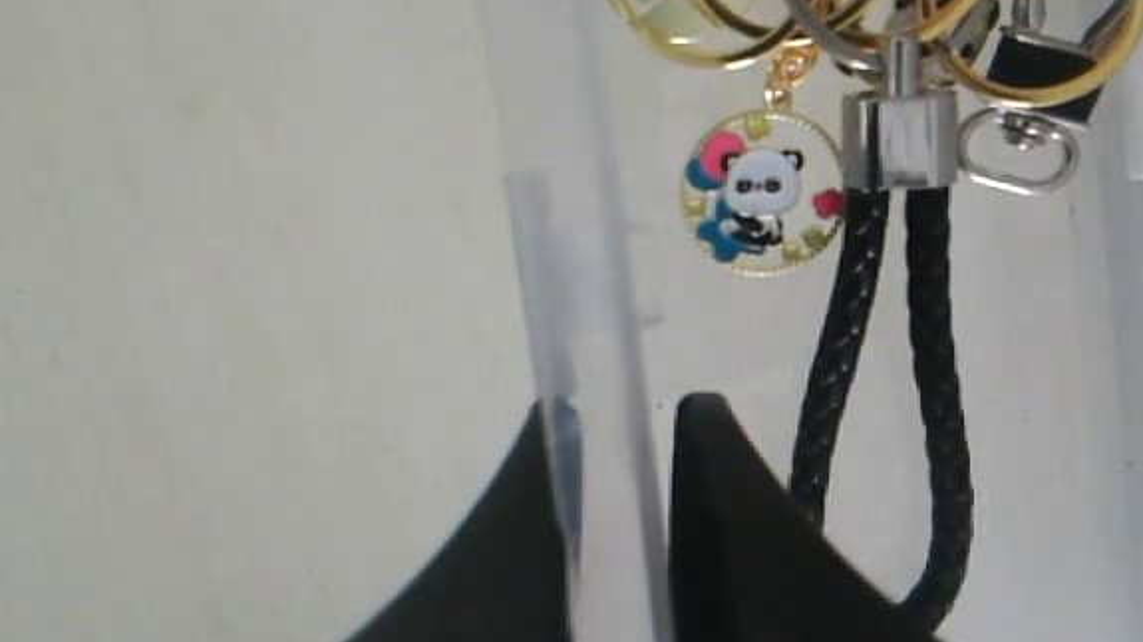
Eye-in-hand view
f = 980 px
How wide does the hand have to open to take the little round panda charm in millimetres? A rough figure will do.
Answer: 23 mm
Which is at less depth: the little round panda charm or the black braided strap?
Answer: the little round panda charm
